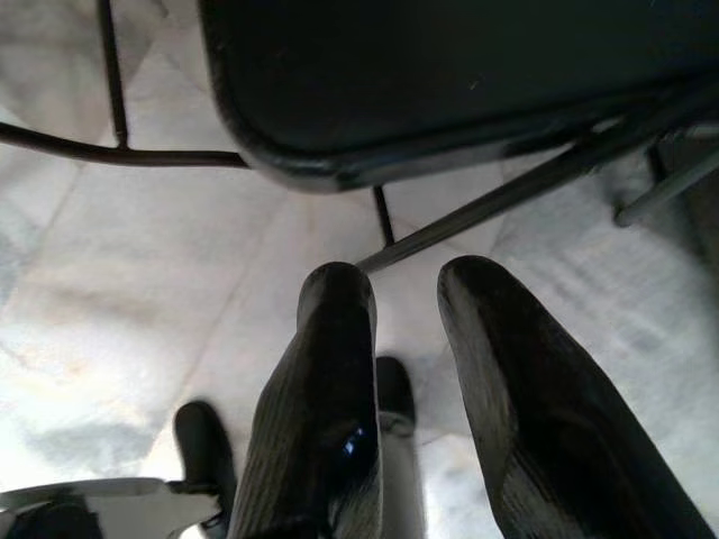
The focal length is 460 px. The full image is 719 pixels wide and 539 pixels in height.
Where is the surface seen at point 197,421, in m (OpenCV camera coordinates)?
(-0.233, 0.222, 0.640)

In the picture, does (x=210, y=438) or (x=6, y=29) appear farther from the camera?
(x=6, y=29)

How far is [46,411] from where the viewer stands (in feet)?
2.230

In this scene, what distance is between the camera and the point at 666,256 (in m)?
0.644

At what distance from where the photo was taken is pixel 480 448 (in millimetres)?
75

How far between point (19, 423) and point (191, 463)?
11.63 inches

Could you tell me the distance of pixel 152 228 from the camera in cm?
69.9

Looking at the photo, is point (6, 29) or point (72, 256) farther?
point (6, 29)

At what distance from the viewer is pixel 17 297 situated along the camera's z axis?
707 mm

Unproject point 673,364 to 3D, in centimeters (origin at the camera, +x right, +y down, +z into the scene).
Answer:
(43.4, 13.8, 62.8)

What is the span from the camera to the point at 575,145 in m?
0.293

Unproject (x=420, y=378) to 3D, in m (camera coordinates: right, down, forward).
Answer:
(0.084, 0.163, 0.646)

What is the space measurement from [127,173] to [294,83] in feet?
1.765

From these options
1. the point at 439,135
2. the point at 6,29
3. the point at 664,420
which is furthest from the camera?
the point at 6,29

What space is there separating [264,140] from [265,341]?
0.426m

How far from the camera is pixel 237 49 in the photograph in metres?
0.301

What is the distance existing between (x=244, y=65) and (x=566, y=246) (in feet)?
1.722

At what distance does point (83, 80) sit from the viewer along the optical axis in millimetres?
757

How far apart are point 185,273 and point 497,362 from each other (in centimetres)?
68.1

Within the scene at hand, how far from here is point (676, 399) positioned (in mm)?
624

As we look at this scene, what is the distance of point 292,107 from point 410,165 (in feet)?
0.276

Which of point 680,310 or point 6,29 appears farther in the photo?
point 6,29

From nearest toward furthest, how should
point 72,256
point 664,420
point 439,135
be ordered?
point 439,135
point 664,420
point 72,256
